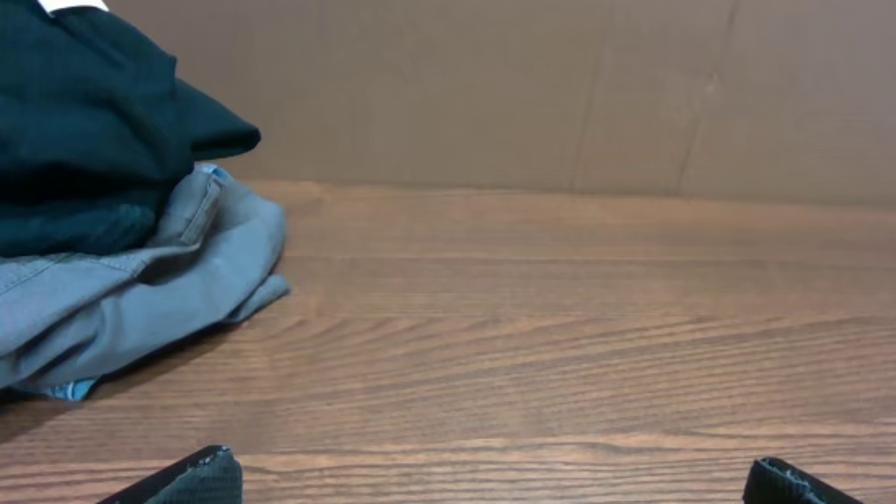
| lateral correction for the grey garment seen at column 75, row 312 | left |
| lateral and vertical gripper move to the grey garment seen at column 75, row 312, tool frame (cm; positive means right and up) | -22.0, -5.9 |
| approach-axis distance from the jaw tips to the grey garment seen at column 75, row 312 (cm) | 17.0 |
